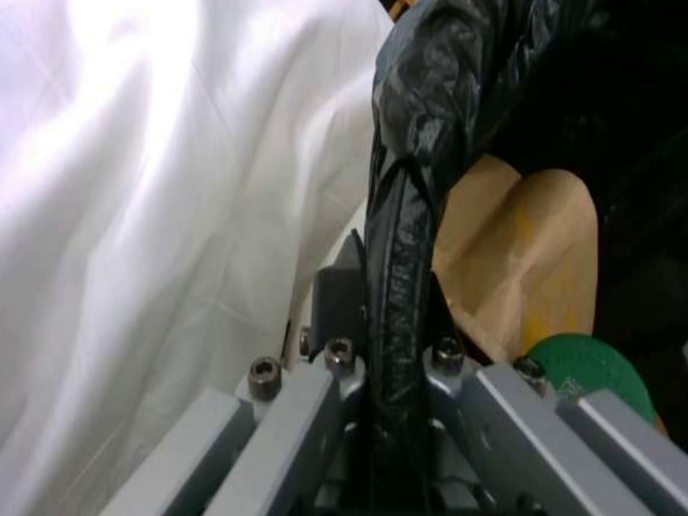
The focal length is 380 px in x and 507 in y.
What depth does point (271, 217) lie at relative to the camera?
0.207 meters

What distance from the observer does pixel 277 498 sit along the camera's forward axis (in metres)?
0.063

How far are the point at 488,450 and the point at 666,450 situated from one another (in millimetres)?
31

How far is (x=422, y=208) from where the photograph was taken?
0.311ft

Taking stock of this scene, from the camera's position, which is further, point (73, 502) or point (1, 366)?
point (73, 502)

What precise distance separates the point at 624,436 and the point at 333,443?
2.31 inches

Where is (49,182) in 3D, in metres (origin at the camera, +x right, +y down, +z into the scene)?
(-0.095, -0.018, 0.118)

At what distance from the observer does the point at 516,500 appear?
0.074m

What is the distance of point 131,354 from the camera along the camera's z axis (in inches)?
5.70

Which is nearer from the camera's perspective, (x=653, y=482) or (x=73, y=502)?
(x=653, y=482)

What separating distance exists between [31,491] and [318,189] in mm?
182

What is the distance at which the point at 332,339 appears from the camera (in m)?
0.101

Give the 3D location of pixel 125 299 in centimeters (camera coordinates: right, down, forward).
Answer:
(-8.1, 1.1, 13.6)

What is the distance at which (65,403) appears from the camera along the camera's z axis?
12.6 centimetres

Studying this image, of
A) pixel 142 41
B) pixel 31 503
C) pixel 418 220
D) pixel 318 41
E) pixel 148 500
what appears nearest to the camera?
pixel 148 500

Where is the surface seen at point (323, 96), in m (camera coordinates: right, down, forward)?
(-0.013, -0.078, 0.242)

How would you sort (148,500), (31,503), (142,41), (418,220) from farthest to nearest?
(142,41)
(31,503)
(418,220)
(148,500)

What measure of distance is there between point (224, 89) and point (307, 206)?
81mm

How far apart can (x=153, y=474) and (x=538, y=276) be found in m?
0.155

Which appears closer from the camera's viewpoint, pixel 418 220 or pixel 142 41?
pixel 418 220

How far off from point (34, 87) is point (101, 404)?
8.8 cm

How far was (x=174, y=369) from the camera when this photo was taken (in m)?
0.182

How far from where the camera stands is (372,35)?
0.981 ft
